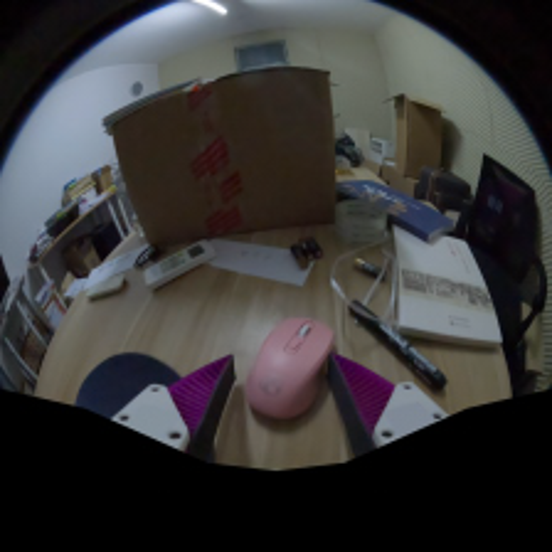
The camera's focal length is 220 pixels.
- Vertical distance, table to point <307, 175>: 10 centimeters
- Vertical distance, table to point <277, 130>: 19 centimeters
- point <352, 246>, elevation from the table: 0 centimeters
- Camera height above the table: 20 centimeters
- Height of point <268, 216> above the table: 3 centimeters
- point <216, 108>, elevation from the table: 25 centimeters
